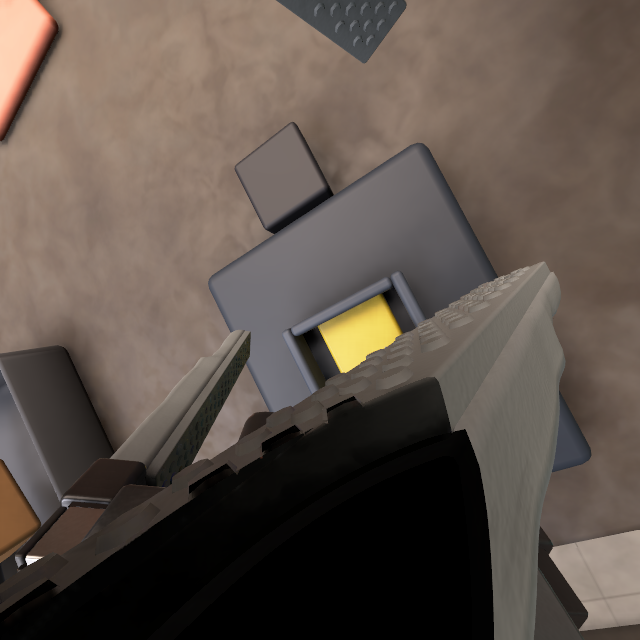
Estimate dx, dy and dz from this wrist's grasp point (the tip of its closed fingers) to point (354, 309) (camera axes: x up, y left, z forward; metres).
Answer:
(0.026, -0.026, 0.022)

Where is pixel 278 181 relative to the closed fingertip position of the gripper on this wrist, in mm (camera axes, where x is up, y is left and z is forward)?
(125, 30, 42)

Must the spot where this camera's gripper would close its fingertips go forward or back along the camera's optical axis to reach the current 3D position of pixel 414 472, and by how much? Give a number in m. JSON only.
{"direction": "back", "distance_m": 0.136}

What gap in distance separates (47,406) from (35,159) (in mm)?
276

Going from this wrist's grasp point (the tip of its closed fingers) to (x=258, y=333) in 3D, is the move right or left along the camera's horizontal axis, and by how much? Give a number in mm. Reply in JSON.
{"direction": "left", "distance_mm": 48}

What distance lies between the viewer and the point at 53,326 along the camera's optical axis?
1.071 feet

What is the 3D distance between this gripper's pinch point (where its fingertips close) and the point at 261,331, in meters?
0.071

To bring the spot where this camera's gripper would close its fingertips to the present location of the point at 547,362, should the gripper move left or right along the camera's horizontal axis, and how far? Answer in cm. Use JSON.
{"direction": "right", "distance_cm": 3.1}

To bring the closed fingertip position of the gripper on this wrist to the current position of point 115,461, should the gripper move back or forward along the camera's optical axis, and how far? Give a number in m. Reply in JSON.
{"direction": "back", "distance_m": 0.100}

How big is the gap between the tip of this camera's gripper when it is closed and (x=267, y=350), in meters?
0.067

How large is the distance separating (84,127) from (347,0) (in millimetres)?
357

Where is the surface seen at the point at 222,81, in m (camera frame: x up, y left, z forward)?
(0.213, 0.087, 0.243)

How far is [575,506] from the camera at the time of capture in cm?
20.1

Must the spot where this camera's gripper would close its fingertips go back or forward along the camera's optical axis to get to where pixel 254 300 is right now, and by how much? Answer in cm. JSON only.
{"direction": "forward", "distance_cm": 5.3}

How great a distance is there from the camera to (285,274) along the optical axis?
0.693 ft

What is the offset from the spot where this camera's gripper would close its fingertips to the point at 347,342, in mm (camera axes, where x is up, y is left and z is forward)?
(3, -21, 26)

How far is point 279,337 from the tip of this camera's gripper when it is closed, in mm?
58

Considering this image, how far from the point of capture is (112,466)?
66 mm

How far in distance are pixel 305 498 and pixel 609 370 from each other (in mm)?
266

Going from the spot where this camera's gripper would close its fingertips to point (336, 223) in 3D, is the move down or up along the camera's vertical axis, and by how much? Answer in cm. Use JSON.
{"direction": "up", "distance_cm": 8.9}
